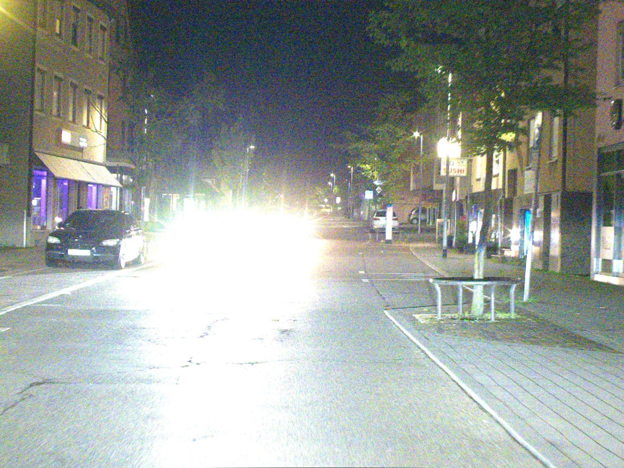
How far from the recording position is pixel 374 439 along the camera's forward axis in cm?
939

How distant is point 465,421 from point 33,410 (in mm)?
3343

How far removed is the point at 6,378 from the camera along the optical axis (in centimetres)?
1233

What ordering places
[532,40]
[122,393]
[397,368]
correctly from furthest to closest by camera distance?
[532,40]
[397,368]
[122,393]

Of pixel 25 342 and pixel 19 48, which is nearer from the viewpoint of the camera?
pixel 25 342

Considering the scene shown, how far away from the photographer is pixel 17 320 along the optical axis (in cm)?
1859

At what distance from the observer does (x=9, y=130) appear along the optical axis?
44.0 m

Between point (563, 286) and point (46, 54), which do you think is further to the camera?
point (46, 54)

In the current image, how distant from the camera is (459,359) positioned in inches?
568

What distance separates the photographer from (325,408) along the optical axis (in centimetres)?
1094

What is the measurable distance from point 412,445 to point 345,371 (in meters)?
4.28

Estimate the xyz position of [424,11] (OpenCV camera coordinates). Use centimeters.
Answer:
(161, -316, 1916)

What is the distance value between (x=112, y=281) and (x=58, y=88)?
19.3 meters

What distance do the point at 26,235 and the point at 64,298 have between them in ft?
71.5

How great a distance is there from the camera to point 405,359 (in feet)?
47.4

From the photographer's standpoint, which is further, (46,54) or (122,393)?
(46,54)

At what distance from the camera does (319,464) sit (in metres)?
8.38

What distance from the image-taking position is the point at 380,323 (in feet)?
62.7

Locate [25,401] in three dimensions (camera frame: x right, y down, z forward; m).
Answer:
(-2.32, 1.35, 10.83)

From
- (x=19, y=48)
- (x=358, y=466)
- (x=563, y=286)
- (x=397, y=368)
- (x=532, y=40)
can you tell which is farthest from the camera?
(x=19, y=48)

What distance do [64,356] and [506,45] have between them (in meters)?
7.82

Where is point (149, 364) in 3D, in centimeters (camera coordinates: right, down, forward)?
(-166, 132, 1361)

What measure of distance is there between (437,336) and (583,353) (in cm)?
250
